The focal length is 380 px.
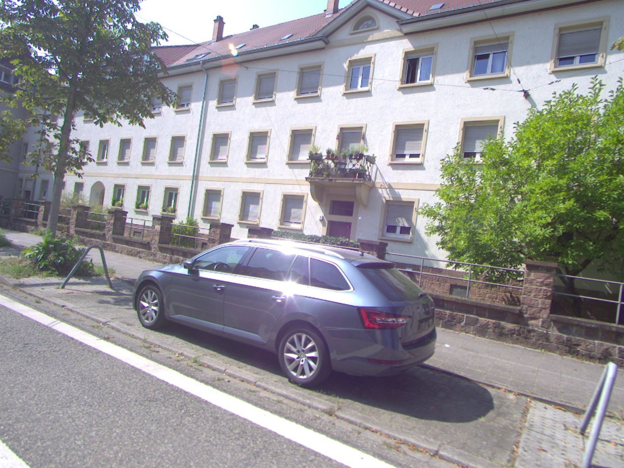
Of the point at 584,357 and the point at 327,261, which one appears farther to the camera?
the point at 584,357

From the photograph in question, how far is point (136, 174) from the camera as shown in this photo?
25372 millimetres

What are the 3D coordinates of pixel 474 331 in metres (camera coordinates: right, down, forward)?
(3.27, 1.89, 7.55)

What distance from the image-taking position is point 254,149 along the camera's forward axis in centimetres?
2004

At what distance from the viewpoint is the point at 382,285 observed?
4105mm

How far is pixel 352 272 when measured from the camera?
165 inches

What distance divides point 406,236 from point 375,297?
37.8ft

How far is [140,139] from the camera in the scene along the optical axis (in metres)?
25.5

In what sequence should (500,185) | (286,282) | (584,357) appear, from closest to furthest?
(286,282)
(584,357)
(500,185)

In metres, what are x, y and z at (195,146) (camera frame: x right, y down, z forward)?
(-6.62, -4.78, 22.42)

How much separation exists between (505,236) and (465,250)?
1.02 metres

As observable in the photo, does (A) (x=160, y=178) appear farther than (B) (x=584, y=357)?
Yes

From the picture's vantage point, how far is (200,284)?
17.1ft

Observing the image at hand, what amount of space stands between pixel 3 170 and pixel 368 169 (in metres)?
34.3

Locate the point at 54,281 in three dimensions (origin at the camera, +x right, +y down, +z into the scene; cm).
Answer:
(-545, 99, 845)

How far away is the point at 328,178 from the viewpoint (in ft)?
52.4

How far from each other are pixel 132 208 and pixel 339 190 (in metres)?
15.3

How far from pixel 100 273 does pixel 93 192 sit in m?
21.7

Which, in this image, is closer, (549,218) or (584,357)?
(584,357)

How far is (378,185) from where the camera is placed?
15723 millimetres

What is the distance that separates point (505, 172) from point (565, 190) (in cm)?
241

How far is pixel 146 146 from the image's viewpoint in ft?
83.1

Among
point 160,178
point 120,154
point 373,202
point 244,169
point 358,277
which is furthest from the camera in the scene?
point 120,154
